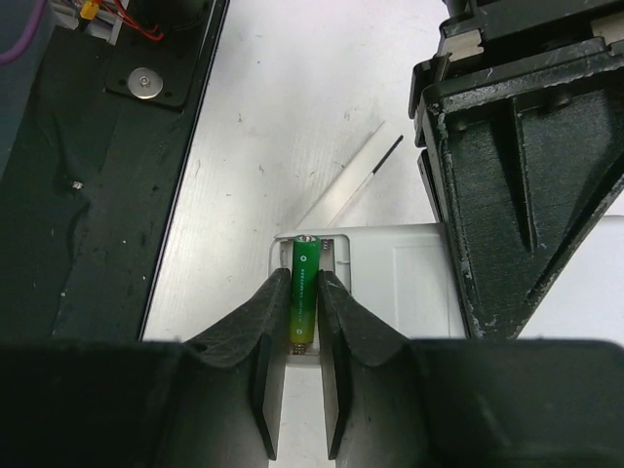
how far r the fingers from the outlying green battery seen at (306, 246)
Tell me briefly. It measures 1.8 centimetres.
